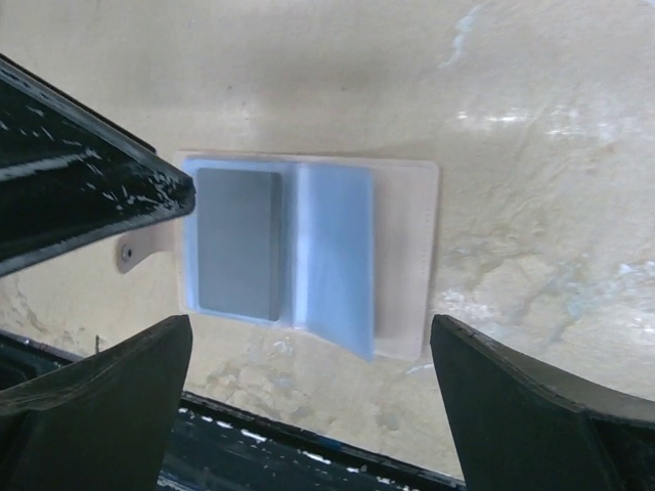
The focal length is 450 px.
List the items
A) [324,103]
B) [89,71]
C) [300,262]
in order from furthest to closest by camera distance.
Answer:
1. [89,71]
2. [300,262]
3. [324,103]

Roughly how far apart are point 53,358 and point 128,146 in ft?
1.010

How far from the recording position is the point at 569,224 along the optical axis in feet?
0.675

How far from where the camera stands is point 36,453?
6.4cm

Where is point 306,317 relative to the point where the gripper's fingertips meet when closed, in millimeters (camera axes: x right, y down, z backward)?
(-6, 14, -114)

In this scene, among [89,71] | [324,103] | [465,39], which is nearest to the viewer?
[465,39]

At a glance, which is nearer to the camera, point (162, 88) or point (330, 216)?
point (330, 216)

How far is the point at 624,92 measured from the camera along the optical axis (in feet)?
0.620

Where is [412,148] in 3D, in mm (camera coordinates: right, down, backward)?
(42, -48, -224)

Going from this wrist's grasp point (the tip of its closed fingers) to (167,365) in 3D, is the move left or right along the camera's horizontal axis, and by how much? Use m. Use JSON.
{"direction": "left", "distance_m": 0.038}

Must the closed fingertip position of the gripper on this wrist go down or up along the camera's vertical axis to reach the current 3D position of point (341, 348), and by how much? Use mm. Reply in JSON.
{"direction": "down", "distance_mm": 32}

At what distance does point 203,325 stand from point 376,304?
4.80 inches

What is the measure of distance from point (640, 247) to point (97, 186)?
216mm

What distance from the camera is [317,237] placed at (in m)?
0.249

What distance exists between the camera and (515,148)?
0.208 metres

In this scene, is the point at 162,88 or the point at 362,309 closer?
the point at 362,309

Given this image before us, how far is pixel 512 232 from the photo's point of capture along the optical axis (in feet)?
0.705

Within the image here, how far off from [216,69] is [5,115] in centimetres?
16.3

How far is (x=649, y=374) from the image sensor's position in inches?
8.11

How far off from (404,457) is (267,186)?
0.176m

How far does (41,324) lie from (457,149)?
13.63 inches

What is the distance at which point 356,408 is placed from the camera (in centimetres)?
26.4

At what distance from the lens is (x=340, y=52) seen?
22.7cm

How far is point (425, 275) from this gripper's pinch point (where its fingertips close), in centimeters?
10.3

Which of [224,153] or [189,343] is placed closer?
[189,343]

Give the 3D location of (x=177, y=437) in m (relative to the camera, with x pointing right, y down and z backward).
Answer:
(-0.109, 0.140, -0.317)

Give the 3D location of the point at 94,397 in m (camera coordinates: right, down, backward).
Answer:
(-0.044, 0.029, -0.082)
